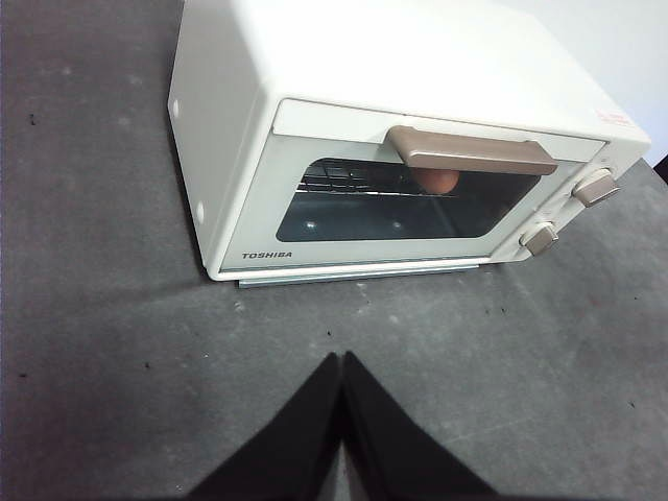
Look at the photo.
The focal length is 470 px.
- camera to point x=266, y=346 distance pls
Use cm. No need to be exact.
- 38 centimetres.
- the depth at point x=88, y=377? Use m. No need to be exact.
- 0.31 metres.
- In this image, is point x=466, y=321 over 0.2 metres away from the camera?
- Yep.
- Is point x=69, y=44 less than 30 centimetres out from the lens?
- Nope.
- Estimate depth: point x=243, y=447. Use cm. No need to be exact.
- 8 centimetres.
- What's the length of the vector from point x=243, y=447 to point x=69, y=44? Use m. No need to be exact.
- 0.57 metres.
